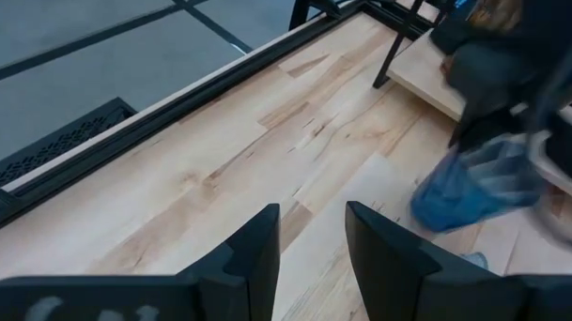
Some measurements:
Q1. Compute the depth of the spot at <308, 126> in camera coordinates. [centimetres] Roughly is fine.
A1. 46 cm

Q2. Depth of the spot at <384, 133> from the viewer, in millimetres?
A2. 480 mm

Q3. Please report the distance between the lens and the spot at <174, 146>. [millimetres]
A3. 396 mm

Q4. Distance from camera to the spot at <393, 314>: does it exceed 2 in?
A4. yep

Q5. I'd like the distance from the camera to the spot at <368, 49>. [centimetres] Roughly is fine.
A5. 60 cm

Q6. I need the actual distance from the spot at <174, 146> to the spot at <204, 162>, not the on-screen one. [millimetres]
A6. 46 mm

